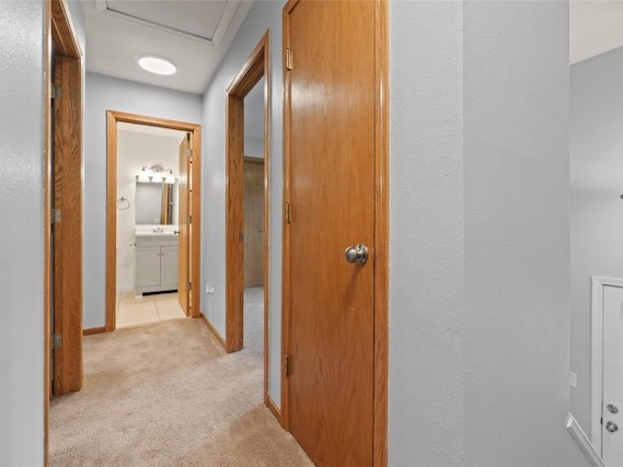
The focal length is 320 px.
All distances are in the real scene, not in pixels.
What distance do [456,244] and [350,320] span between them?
0.53 meters

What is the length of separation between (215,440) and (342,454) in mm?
735

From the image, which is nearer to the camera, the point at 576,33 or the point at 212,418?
the point at 212,418

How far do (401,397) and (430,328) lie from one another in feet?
0.83

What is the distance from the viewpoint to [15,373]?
918 millimetres

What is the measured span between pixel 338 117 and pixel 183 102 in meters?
3.03

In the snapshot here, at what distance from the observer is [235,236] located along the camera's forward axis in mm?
2747

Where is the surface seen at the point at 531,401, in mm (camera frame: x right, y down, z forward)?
(617, 472, 873)

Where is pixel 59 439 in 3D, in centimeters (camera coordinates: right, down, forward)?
(-124, 101, 162)

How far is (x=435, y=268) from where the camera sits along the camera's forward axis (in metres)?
0.81

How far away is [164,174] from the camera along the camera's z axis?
553 centimetres

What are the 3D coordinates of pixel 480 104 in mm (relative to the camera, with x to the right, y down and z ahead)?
(414, -316, 768)

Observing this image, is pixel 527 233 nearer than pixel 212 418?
Yes

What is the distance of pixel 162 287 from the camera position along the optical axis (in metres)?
4.96

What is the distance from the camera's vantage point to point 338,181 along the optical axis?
123 centimetres

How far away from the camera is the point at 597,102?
2557mm

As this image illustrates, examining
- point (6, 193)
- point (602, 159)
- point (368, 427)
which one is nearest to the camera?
point (6, 193)

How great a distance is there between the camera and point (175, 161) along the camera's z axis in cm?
564

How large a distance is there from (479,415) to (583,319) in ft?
8.76

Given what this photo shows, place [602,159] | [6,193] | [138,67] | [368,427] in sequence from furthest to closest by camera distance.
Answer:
1. [138,67]
2. [602,159]
3. [368,427]
4. [6,193]

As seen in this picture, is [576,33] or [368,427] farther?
[576,33]

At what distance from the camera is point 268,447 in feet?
5.00

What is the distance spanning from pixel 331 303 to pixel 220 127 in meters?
2.35
